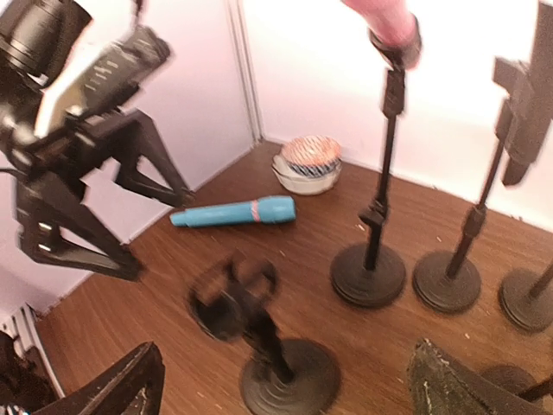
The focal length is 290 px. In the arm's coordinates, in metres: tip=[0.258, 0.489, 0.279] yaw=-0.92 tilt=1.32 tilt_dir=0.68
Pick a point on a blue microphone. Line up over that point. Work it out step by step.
Blue microphone: at (273, 209)
Going straight down, the gripper lands: below the image
Error right in the image ≈ -0.043 m
Error up in the image ≈ 0.352 m
Image right, in the arm's axes = (cos(yaw), sin(yaw)) = (cos(-0.92), sin(-0.92)) = (0.606, -0.796)
Image up, in the arm's axes = (-sin(yaw), cos(yaw)) = (0.796, 0.606)
Move = error right × image right + error up × image up = -0.043 × (0.606, -0.796) + 0.352 × (0.796, 0.606) = (0.254, 0.248) m
Goal = tip + move = (0.258, 0.489) + (0.254, 0.248) = (0.512, 0.737) m
Distance to move = √(0.254² + 0.248²) = 0.355 m
Lined up already (within 0.02 m)? 0.355 ≥ 0.02, so no
